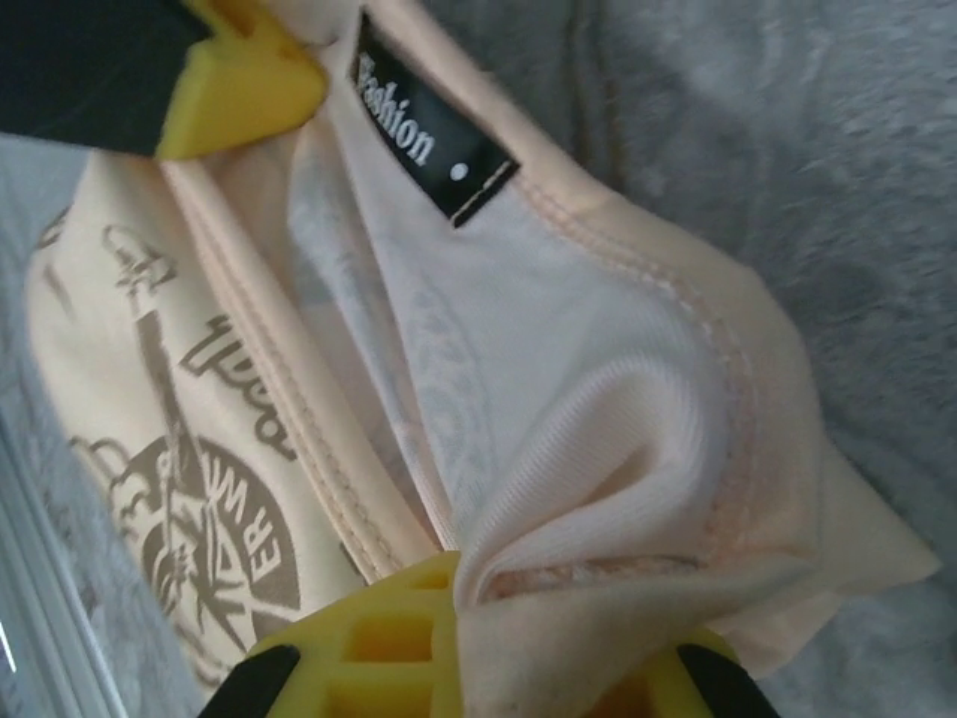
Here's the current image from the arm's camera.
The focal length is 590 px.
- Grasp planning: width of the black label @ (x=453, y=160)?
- 0.014 m
